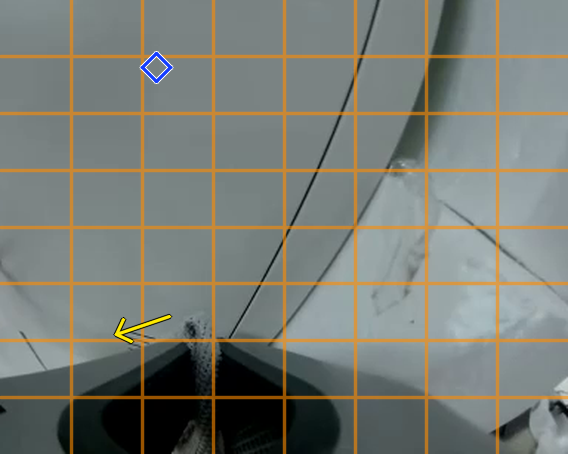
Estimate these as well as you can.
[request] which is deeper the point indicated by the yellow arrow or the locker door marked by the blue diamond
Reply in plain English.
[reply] Depth comparison of the point indicated by the yellow arrow and the locker door marked by the blue diamond: the farther is the point indicated by the yellow arrow.
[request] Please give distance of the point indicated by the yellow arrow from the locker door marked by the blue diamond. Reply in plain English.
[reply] The 3D distance between the point indicated by the yellow arrow and the locker door marked by the blue diamond comes to 20.1 cm.
